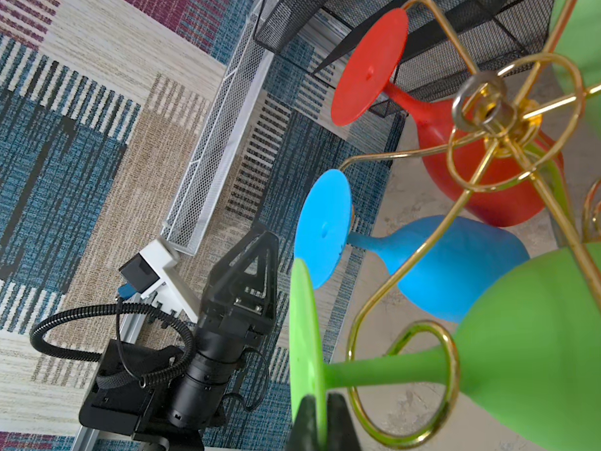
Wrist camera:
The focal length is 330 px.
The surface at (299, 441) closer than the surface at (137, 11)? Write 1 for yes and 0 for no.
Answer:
1
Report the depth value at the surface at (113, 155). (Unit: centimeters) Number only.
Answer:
59.7
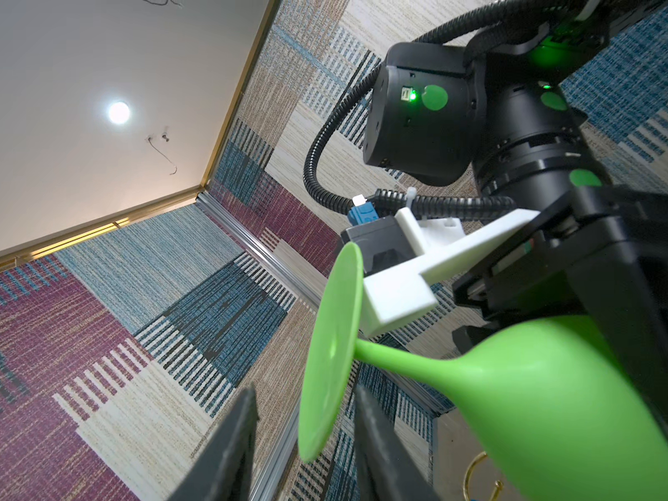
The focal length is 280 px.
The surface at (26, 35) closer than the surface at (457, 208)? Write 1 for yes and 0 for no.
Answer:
0
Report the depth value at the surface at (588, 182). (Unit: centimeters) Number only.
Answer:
15.2
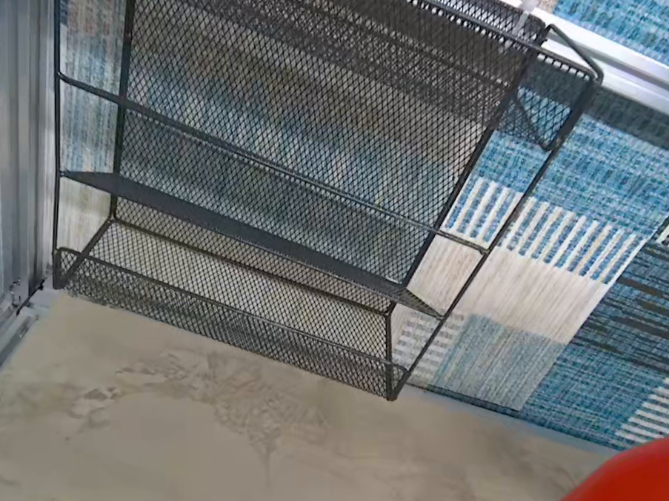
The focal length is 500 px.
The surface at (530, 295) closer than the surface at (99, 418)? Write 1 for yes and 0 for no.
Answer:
0
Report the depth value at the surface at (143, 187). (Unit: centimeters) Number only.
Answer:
48.6
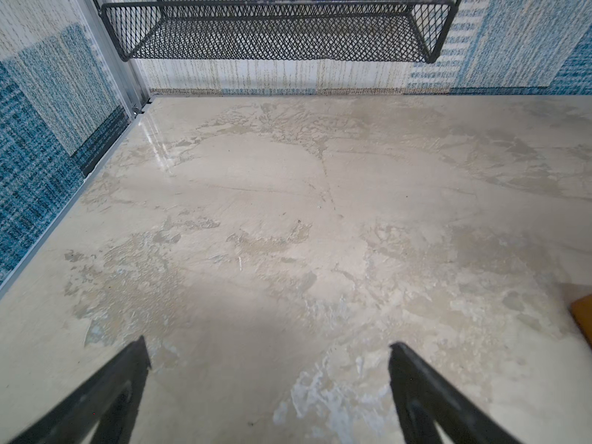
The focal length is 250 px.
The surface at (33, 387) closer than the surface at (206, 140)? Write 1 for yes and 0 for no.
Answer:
1
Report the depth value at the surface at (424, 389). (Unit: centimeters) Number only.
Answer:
7.9
